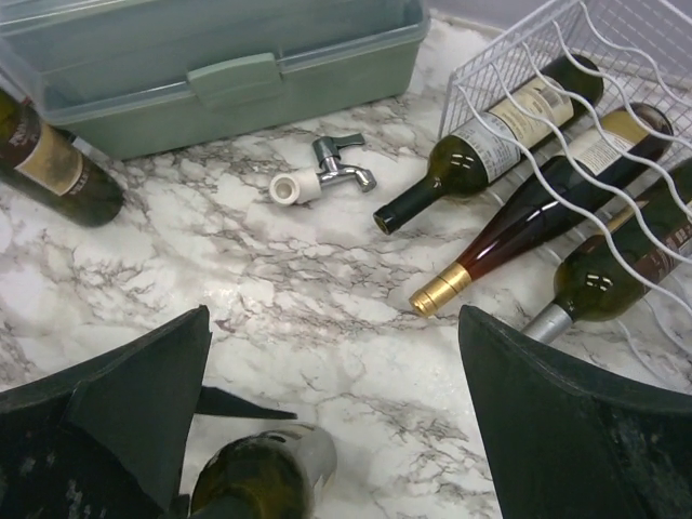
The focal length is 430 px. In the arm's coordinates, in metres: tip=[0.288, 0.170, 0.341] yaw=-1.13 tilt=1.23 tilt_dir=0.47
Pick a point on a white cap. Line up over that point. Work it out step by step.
White cap: at (289, 188)
Spot straight below the gripper: (368, 386)
Gap right in the image ≈ -0.081 m
Gap up in the image ≈ 0.212 m
Image right, in the arm's axes = (cos(yaw), sin(yaw)) = (cos(-1.13), sin(-1.13)) = (0.427, -0.904)
Image up, in the arm's axes = (-sin(yaw), cos(yaw)) = (0.904, 0.427)
Move = gap right × image right + gap up × image up = -0.081 × (0.427, -0.904) + 0.212 × (0.904, 0.427) = (0.157, 0.164) m
New position = tip + move = (0.288, 0.170) + (0.157, 0.164) = (0.445, 0.334) m
Distance to move = √(0.157² + 0.164²) = 0.227 m
Lined up to begin with (within 0.02 m)? 0.227 ≥ 0.02, so no
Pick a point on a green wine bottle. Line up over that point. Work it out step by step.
Green wine bottle: at (41, 164)
Spot straight below the gripper: (368, 386)
Gap right in the image ≈ -0.305 m
Gap up in the image ≈ 0.198 m
Image right, in the arm's axes = (cos(yaw), sin(yaw)) = (cos(-1.13), sin(-1.13)) = (0.427, -0.904)
Image up, in the arm's axes = (-sin(yaw), cos(yaw)) = (0.904, 0.427)
Move = gap right × image right + gap up × image up = -0.305 × (0.427, -0.904) + 0.198 × (0.904, 0.427) = (0.049, 0.360) m
New position = tip + move = (0.288, 0.170) + (0.049, 0.360) = (0.337, 0.530) m
Distance to move = √(0.049² + 0.360²) = 0.363 m
Lined up to begin with (within 0.02 m)? 0.363 ≥ 0.02, so no
